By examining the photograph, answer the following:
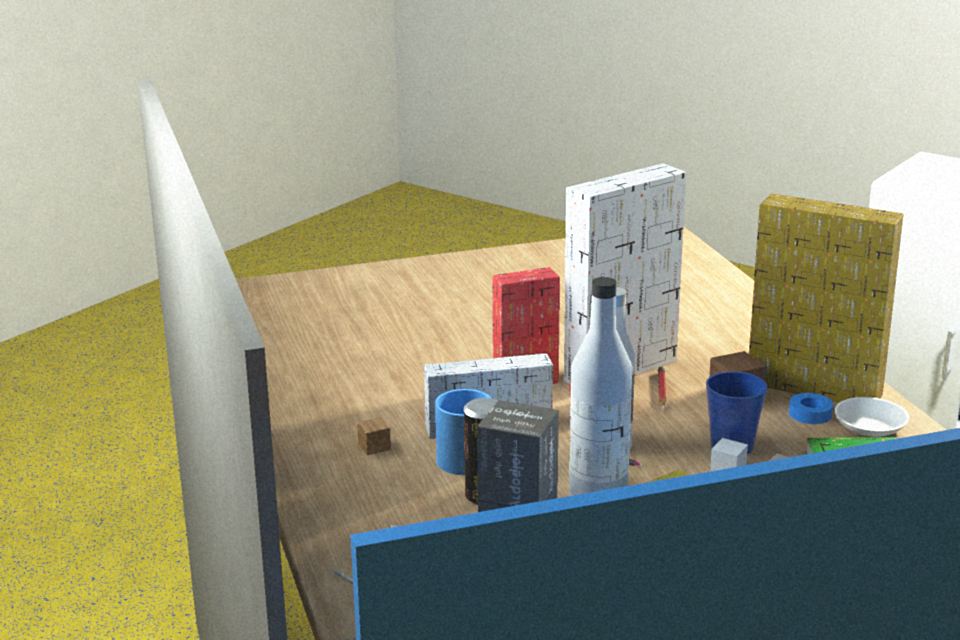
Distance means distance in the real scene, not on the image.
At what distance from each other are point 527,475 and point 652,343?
63.9cm

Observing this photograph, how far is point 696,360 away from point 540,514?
1001 millimetres

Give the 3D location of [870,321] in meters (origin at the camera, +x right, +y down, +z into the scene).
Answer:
(0.553, 0.002, 2.044)

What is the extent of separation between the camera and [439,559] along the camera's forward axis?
4.200 ft

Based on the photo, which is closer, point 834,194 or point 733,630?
point 733,630

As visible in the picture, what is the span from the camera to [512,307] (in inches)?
82.76

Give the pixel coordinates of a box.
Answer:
(527, 315)

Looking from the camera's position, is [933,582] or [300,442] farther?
[300,442]

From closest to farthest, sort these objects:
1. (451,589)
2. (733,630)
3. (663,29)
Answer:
(451,589) < (733,630) < (663,29)

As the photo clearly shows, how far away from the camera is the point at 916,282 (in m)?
3.17

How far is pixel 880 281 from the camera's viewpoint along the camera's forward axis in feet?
6.61

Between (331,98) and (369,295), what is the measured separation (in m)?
2.55

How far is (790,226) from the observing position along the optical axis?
6.717 feet

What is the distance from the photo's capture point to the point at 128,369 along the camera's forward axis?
389.6 centimetres

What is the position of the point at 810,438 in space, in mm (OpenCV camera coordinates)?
(452, 162, 1972)

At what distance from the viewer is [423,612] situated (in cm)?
129.7

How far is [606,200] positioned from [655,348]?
282 mm

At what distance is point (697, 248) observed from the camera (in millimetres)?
2686
